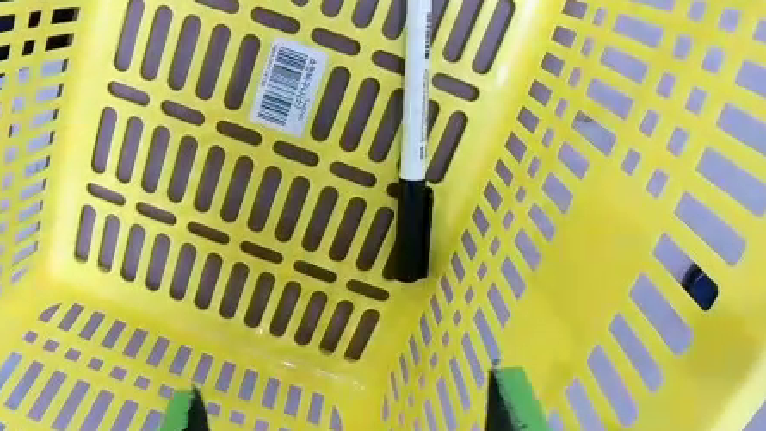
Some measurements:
(1) From this photo, how wide is the white barcode sticker near (286, 85) in mm?
Solution: 24 mm
(2) What distance is the white barcode sticker near (286, 85) from the camera at in mm?
Solution: 268 mm
